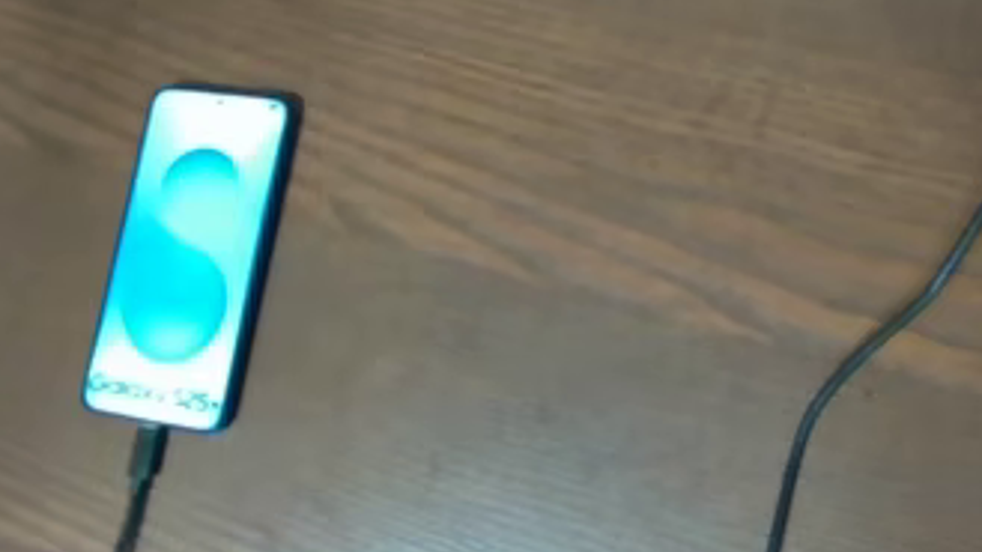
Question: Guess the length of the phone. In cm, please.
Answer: roughly 15.7 cm

